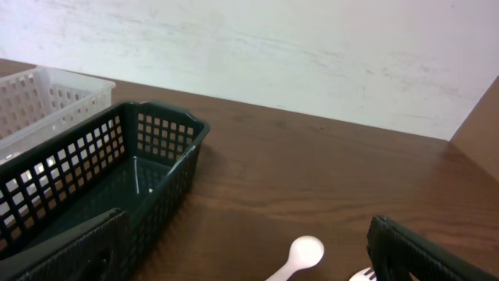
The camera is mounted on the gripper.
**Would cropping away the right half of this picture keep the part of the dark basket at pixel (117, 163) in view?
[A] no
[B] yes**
[B]

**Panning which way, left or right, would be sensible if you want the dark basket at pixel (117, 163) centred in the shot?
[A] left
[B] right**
[A]

